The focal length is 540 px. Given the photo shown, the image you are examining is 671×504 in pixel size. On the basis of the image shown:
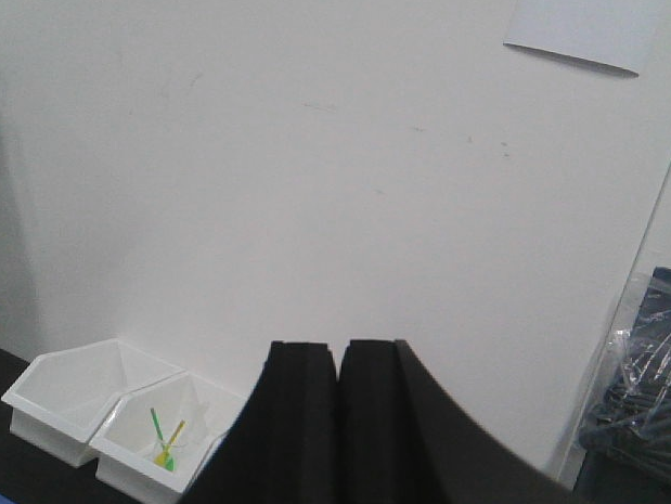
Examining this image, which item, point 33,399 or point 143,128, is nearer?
point 33,399

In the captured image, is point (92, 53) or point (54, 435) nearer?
point (54, 435)

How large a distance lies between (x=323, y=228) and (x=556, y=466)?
52.5 centimetres

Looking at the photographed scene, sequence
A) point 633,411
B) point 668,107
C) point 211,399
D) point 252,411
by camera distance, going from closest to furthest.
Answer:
point 252,411 < point 633,411 < point 668,107 < point 211,399

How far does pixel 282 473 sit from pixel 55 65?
1203mm

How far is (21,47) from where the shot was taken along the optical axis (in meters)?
1.086

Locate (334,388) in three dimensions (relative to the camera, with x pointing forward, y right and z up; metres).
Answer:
(0.098, 0.000, -0.025)

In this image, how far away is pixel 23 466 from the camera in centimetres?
76.2

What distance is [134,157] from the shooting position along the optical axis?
1.028m

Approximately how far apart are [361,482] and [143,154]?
1.039 metres

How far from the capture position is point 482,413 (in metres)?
0.881

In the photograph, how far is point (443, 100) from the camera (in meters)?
0.897

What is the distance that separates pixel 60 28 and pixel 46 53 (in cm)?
5.7

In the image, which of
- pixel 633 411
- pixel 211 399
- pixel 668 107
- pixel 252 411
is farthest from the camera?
pixel 211 399

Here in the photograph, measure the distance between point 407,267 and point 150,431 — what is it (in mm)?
510

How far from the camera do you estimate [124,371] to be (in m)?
1.021

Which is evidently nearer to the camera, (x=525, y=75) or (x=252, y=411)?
(x=252, y=411)

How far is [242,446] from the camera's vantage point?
8.3cm

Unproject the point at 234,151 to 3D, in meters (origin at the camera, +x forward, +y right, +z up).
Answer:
(0.981, -0.185, 0.185)

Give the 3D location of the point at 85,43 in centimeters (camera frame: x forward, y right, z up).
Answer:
(105.3, -49.2, 41.0)

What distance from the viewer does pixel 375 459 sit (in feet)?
0.271

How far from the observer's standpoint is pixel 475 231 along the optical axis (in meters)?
0.886

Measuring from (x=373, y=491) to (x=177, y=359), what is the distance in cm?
99.1
